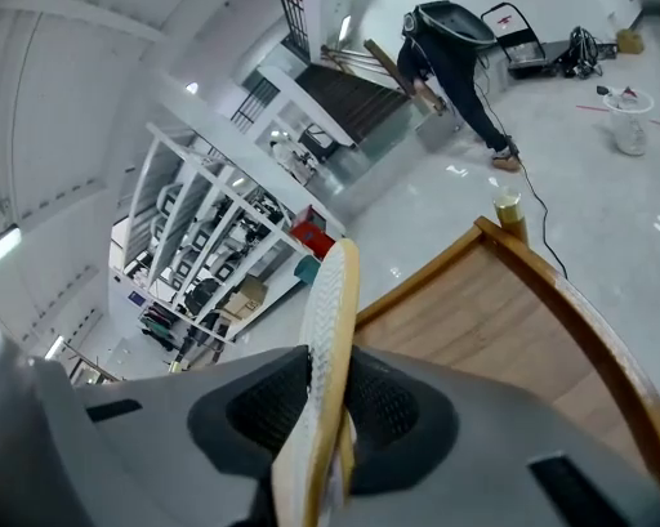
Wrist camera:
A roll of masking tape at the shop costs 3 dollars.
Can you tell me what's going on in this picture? A gripper holds a flat, pale object with a yellowish edge in a bright indoor space, with a wooden piece nearby, shelves in the background and a person bending over.
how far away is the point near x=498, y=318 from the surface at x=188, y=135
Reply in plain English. A string stretched from the surface at x=188, y=135 to the point near x=498, y=318 would measure 7.4 ft.
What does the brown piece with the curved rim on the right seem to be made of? Wood
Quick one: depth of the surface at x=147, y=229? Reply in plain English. In this image, the depth of the surface at x=147, y=229 is roughly 6.0 ft.
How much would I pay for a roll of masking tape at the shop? 3 dollars
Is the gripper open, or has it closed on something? Closed on an object
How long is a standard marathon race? A standard marathon is about 42.2 kilometres long.
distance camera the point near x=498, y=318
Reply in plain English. The distance from the camera to the point near x=498, y=318 is 0.4 ft.
